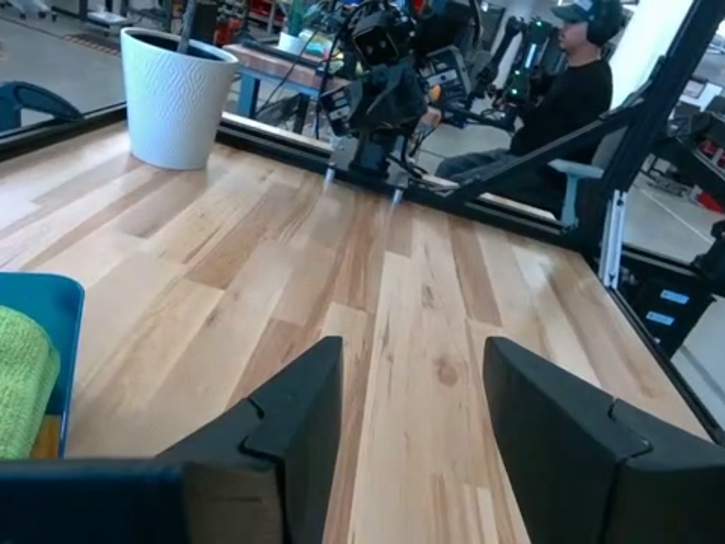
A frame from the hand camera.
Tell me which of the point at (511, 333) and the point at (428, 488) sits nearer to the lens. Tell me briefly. It looks like the point at (428, 488) is nearer.
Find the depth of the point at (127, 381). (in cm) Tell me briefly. Estimated at 30.6 cm.
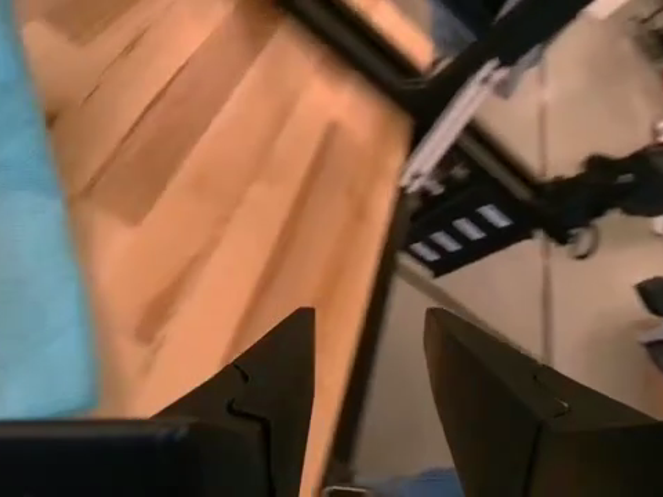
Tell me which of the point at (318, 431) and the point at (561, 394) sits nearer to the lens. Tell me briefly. It looks like the point at (561, 394) is nearer.
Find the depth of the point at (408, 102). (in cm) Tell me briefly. Estimated at 51.5 cm.
